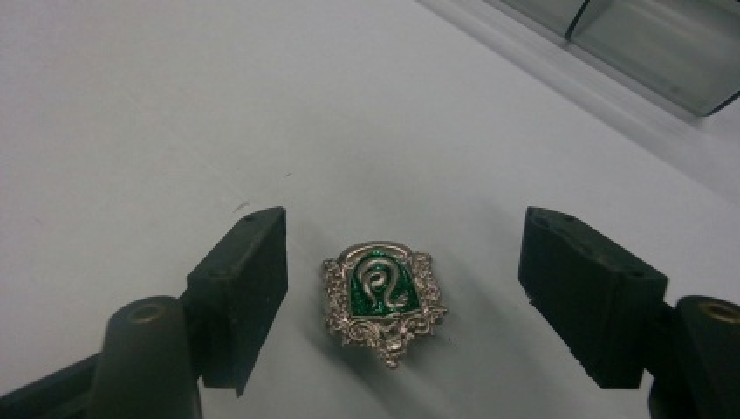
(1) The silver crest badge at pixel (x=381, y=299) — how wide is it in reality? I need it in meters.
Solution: Roughly 0.034 meters.
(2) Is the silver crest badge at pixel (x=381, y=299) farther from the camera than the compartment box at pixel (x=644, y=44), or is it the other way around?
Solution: The compartment box.
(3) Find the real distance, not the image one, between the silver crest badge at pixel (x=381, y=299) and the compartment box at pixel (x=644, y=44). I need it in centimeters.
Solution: Roughly 16.0 centimeters.
